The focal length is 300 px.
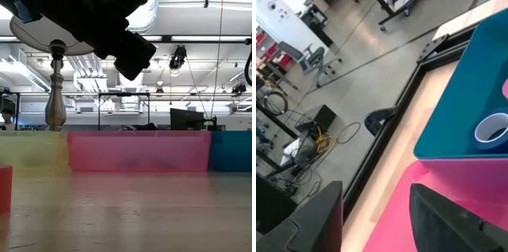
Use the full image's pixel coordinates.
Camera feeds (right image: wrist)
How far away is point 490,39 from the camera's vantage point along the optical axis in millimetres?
449

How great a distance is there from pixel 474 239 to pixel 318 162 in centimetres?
294.8

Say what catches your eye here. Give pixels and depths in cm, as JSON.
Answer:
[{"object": "blue tape", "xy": [496, 129], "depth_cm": 35.5}]

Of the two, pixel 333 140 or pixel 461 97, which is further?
pixel 333 140

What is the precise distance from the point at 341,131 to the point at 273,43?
2.420 metres

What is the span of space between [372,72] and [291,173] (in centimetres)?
151.5

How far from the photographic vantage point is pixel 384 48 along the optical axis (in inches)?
151.11

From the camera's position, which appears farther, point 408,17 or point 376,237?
point 408,17

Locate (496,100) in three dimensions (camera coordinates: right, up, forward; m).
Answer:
(0.150, 0.033, 0.412)

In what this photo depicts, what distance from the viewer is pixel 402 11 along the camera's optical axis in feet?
13.210

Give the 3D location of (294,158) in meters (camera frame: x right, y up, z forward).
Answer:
(-0.925, -0.345, 3.021)

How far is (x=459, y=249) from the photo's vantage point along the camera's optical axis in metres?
0.068

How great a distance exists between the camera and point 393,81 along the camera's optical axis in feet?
9.840

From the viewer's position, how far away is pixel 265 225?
7.908 feet

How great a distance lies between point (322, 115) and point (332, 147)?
0.540 m

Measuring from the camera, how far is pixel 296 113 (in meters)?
3.605

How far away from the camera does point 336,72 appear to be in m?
4.665
